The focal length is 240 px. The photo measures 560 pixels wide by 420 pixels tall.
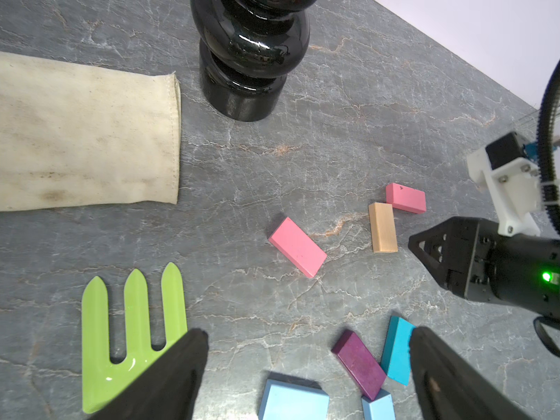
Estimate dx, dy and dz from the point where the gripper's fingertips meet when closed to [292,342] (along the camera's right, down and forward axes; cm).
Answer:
(0.4, 7.6, 14.3)

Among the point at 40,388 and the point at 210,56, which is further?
the point at 210,56

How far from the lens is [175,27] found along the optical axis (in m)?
0.28

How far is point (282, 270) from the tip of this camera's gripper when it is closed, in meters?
0.16

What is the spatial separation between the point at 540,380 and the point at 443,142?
384mm

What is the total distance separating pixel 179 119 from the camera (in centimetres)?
25.2

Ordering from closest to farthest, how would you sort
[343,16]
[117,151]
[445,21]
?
[117,151] < [343,16] < [445,21]

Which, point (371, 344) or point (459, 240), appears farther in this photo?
point (371, 344)

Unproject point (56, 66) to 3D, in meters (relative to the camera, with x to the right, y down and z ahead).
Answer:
(-0.199, -0.121, 0.232)

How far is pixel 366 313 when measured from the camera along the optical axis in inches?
10.58

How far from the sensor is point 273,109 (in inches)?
11.75

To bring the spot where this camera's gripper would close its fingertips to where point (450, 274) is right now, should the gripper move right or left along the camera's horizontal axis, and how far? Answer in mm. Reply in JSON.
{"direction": "right", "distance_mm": 139}

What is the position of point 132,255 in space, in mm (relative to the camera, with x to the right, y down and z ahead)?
(-125, 36, 217)

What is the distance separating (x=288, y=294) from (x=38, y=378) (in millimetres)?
190

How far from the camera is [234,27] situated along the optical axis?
18.9 centimetres

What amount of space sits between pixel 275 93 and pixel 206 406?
28.6cm

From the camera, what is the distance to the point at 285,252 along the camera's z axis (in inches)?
9.69

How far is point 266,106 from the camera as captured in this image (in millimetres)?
270

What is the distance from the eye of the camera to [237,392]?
8.45 inches

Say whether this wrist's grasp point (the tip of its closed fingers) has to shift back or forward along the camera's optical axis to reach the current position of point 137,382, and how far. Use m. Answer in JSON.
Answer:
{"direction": "back", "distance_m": 0.023}

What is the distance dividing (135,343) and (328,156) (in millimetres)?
264

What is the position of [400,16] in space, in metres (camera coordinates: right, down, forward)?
(0.243, -0.364, 0.445)

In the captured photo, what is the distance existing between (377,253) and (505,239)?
0.14 m

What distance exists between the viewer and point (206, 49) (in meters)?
0.23

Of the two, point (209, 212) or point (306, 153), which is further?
point (306, 153)

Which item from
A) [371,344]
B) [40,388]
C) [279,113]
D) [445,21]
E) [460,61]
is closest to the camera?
[40,388]

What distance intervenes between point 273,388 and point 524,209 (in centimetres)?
25.2
